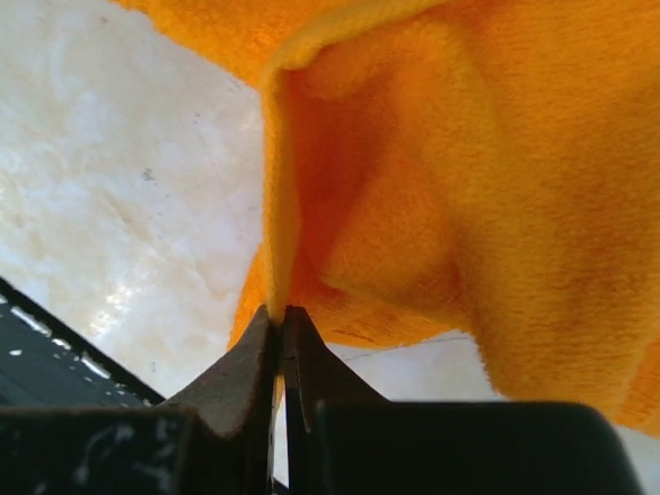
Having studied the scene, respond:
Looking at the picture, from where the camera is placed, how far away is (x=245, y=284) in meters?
0.182

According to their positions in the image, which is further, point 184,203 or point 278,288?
point 184,203

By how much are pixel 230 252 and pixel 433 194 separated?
79 millimetres

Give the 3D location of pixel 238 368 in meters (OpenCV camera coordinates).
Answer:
(-0.017, 0.023, 0.092)

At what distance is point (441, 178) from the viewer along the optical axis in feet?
0.429

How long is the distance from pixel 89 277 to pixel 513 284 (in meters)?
0.158

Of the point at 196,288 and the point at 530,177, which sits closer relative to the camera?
the point at 530,177

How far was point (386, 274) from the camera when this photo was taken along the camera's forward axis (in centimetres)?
14.3

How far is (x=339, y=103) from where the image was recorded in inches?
5.35

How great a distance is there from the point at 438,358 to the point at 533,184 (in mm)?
85

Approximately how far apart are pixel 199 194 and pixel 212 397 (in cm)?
10.5

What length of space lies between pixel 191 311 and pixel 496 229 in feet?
0.398

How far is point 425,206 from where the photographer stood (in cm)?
13.6

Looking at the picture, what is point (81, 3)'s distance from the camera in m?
0.145

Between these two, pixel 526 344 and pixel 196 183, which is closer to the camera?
pixel 526 344

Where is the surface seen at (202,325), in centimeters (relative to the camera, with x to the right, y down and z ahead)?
(-5.2, 3.1, 19.4)

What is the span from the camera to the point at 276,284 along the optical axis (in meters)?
0.135

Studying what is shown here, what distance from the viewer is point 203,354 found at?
0.658ft

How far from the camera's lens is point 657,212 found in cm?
12.0

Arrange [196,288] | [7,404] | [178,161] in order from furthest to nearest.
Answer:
[7,404] > [196,288] > [178,161]

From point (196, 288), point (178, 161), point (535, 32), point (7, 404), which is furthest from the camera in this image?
point (7, 404)

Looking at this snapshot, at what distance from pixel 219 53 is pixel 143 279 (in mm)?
99

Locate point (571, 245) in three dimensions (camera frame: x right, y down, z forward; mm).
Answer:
(59, -1, 122)
